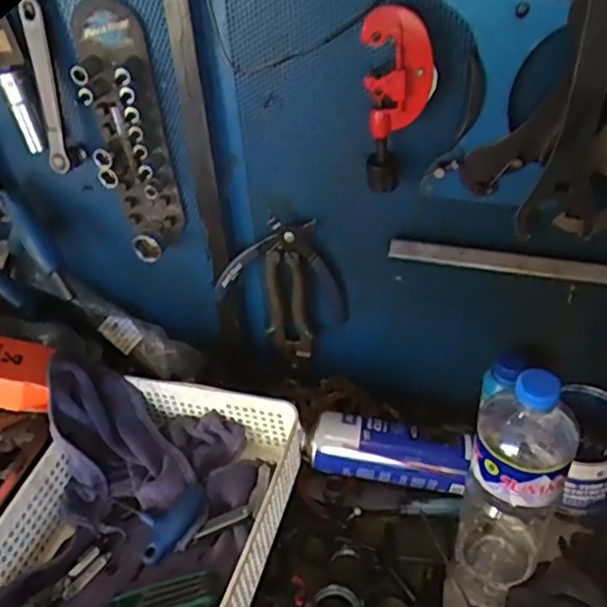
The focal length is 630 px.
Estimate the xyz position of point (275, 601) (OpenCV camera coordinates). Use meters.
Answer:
(-0.027, 0.285, 0.607)

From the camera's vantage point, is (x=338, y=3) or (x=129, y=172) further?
(x=129, y=172)

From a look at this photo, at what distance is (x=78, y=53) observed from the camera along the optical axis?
1.913 feet

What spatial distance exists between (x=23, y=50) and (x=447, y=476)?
1.924ft

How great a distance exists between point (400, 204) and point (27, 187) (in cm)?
41.9

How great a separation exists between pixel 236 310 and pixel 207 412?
12.0 cm

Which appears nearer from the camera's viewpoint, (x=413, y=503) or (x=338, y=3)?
(x=338, y=3)

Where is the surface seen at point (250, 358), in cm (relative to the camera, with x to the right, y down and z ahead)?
(-6.5, 6.7, 78.4)

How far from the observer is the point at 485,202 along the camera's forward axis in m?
0.557

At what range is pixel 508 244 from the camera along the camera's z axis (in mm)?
579

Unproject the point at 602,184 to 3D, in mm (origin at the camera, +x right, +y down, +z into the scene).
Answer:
(256, -102, 542)

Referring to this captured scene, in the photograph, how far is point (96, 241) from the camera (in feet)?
2.425

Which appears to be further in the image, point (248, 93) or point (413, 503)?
point (413, 503)

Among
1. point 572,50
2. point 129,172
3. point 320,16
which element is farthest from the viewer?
point 129,172

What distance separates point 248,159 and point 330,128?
0.321 feet

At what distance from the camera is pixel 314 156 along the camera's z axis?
585mm

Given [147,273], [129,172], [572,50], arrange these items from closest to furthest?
[572,50], [129,172], [147,273]

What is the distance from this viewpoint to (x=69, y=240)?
2.457 ft

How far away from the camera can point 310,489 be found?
70.1 centimetres

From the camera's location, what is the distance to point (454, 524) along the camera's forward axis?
0.655 metres

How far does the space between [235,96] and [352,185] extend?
0.443 feet

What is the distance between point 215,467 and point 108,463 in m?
0.116

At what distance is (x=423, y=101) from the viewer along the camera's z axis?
0.517 m
